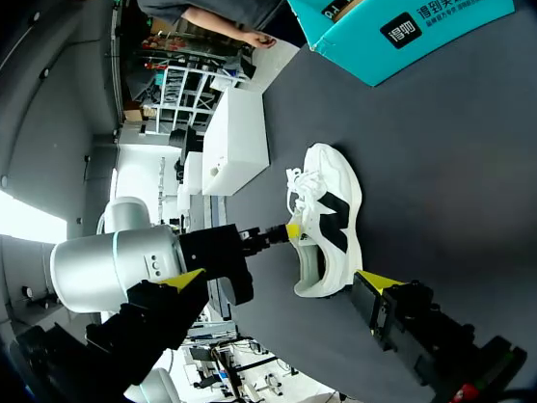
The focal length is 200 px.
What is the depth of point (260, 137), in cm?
64.5
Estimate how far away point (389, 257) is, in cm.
29.4
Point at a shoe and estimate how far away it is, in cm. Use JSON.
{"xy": [327, 188], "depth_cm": 34.8}
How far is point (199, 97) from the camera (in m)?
3.580
